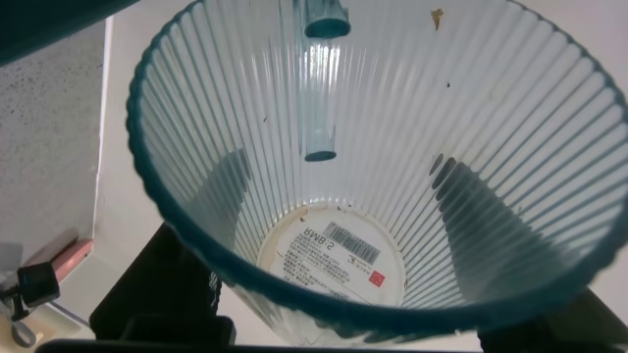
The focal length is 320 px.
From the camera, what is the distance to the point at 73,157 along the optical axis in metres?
0.41

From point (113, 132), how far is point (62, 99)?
12.1cm

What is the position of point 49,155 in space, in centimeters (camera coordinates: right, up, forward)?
(-29.2, 2.7, 35.1)

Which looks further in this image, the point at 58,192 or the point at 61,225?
the point at 61,225

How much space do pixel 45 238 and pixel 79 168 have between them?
223mm

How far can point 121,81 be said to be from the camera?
0.32 m

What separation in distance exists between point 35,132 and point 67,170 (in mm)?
149

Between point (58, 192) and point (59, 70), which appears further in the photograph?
point (58, 192)

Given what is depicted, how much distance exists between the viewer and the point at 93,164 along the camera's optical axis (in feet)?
1.64

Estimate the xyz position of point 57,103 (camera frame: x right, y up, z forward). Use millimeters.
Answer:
(-234, 71, 290)

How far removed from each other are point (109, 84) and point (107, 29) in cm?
7.6

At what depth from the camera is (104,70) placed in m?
0.31

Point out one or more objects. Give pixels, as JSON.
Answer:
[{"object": "ribbed blue-green cup", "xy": [393, 147]}]

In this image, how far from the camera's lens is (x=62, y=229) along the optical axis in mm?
620

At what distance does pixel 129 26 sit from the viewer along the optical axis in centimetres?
25.8

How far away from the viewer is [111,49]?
0.29 m

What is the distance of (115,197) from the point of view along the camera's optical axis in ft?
1.88
